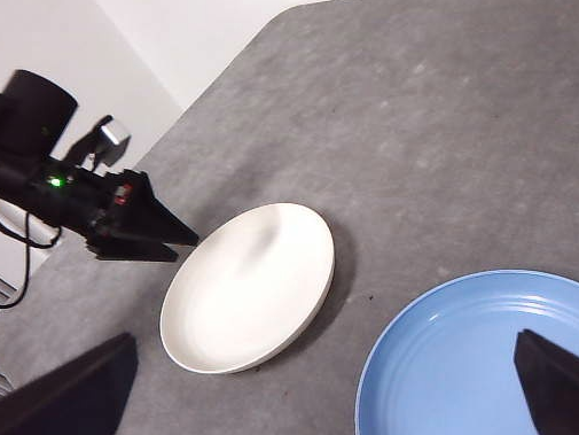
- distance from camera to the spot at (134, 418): 51 cm
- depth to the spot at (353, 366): 42 cm
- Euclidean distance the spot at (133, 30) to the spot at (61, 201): 93 cm
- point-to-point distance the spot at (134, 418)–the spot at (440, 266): 32 cm
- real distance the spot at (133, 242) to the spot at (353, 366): 26 cm
